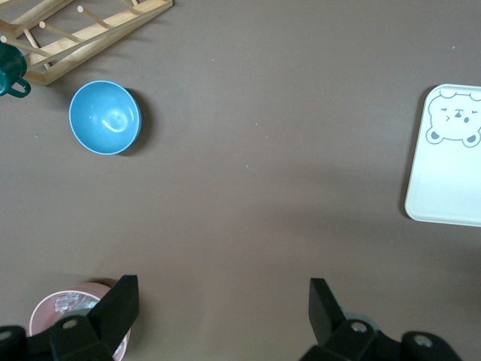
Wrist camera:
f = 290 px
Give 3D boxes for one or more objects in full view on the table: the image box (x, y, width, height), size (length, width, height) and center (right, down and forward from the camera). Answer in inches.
blue bowl: [69, 80, 72, 75]; [5.2, 4.9, 2.0]; [-10.1, -4.7, 22.4] in

